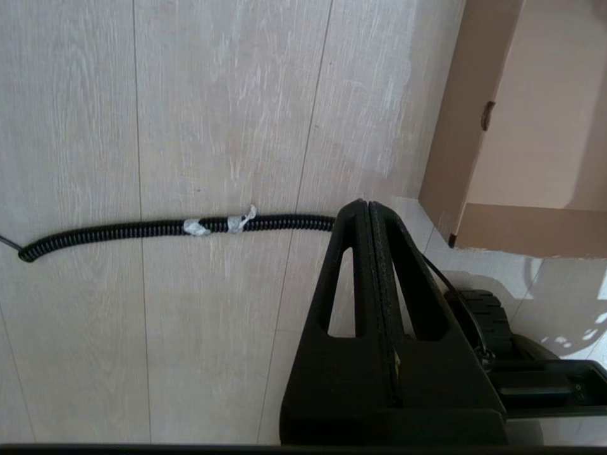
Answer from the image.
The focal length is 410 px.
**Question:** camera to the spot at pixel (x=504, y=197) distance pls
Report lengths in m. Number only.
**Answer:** 0.566

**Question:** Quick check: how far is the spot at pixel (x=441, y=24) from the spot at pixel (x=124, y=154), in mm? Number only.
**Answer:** 409

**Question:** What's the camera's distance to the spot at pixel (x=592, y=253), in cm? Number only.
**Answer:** 47.8

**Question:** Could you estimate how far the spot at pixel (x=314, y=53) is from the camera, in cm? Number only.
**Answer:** 47.4

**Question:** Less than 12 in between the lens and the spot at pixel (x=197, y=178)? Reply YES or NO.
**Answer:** NO.

